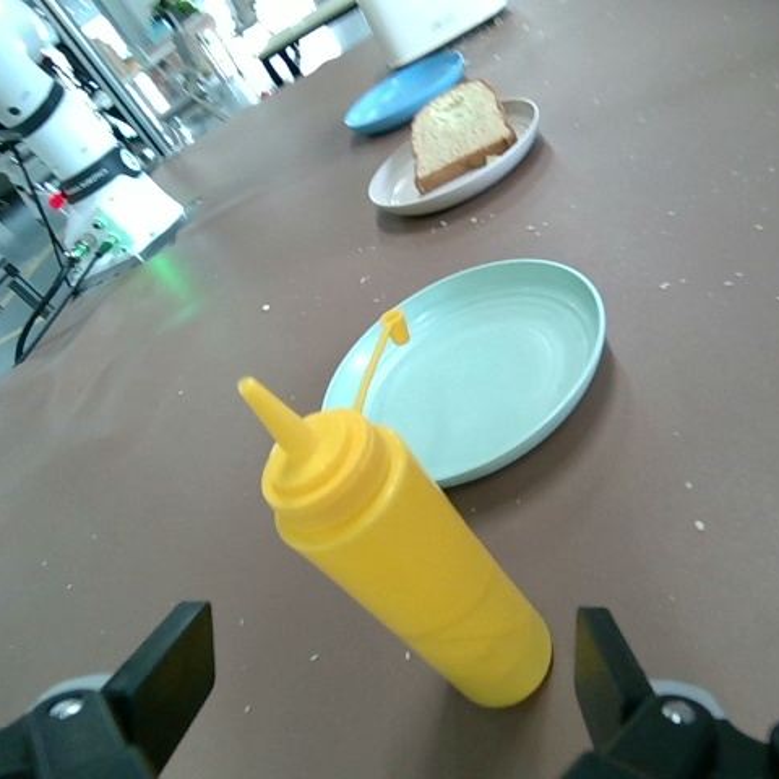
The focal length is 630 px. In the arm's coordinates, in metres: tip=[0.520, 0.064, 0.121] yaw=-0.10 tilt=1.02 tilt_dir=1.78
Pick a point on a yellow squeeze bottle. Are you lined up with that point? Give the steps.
Yellow squeeze bottle: at (349, 494)
Going straight down, the gripper lands at: (559, 760)
Error right in the image ≈ -0.005 m
Error up in the image ≈ 0.029 m
Image right, in the arm's axes = (cos(yaw), sin(yaw)) = (cos(-0.10), sin(-0.10)) = (0.995, -0.100)
Image up, in the arm's axes = (-sin(yaw), cos(yaw)) = (0.100, 0.995)
Move = error right · image right + error up · image up = -0.005 · (0.995, -0.100) + 0.029 · (0.100, 0.995) = (-0.002, 0.029) m
Target = tip + move = (0.520, 0.064) + (-0.002, 0.029) = (0.518, 0.093) m
Length of the move = √((-0.002)² + 0.029²) = 0.029 m
Lined up (within 0.02 m)? 0.029 ≥ 0.02, so no
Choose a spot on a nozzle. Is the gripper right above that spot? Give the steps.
Nozzle: at (288, 429)
Going straight down, the gripper lands at: (559, 760)
Error right in the image ≈ -0.015 m
Error up in the image ≈ 0.043 m
Image right, in the arm's axes = (cos(yaw), sin(yaw)) = (cos(-0.10), sin(-0.10)) = (0.995, -0.100)
Image up, in the arm's axes = (-sin(yaw), cos(yaw)) = (0.100, 0.995)
Move = error right · image right + error up · image up = -0.015 · (0.995, -0.100) + 0.043 · (0.100, 0.995) = (-0.011, 0.044) m
Target = tip + move = (0.520, 0.064) + (-0.011, 0.044) = (0.509, 0.108) m
Length of the move = √((-0.011)² + 0.044²) = 0.045 m
Lined up (within 0.02 m)? 0.045 ≥ 0.02, so no
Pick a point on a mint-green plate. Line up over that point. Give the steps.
Mint-green plate: at (497, 361)
Going straight down, the gripper lands at: (559, 760)
Error right in the image ≈ -0.005 m
Error up in the image ≈ 0.242 m
Image right, in the arm's axes = (cos(yaw), sin(yaw)) = (cos(-0.10), sin(-0.10)) = (0.995, -0.100)
Image up, in the arm's axes = (-sin(yaw), cos(yaw)) = (0.100, 0.995)
Move = error right · image right + error up · image up = -0.005 · (0.995, -0.100) + 0.242 · (0.100, 0.995) = (0.019, 0.241) m
Target = tip + move = (0.520, 0.064) + (0.019, 0.241) = (0.539, 0.305) m
Length of the move = √(0.019² + 0.241²) = 0.242 m
Lined up already (within 0.02 m)? 0.242 ≥ 0.02, so no
